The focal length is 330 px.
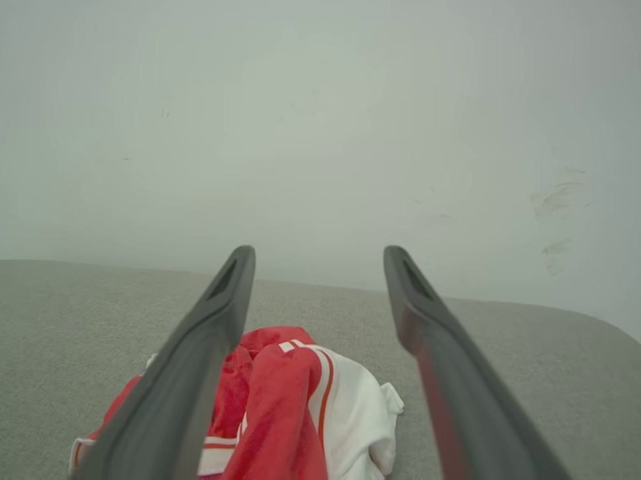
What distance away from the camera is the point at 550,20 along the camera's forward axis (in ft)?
1.61

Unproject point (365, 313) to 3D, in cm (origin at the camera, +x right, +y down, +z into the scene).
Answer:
(5.8, 9.4, 41.9)

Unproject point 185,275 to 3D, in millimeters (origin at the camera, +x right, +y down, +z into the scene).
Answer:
(-218, 58, 525)

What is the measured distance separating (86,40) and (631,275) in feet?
3.75

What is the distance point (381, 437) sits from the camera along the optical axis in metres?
0.21

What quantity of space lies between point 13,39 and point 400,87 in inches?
31.19

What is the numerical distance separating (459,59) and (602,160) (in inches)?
11.87

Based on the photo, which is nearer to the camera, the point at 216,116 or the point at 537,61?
the point at 537,61

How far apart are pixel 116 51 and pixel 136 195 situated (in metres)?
0.28

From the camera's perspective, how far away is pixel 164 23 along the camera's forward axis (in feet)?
1.90

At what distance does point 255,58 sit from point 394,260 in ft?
1.96

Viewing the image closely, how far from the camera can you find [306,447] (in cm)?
18.6

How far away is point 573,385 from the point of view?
12.26 inches

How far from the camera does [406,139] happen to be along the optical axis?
58.1 cm

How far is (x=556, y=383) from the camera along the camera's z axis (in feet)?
1.03

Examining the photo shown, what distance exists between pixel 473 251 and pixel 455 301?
0.19 metres

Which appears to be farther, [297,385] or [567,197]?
[567,197]

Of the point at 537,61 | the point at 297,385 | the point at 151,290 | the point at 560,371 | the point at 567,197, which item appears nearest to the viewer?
the point at 297,385

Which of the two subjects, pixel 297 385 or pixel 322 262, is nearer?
pixel 297 385

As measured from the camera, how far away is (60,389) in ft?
0.93

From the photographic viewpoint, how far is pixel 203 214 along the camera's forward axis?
2.274 ft

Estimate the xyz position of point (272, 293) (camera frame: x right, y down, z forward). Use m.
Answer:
(-0.068, 0.076, 0.467)

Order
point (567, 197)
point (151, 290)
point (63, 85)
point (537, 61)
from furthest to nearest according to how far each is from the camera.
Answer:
point (63, 85)
point (567, 197)
point (537, 61)
point (151, 290)
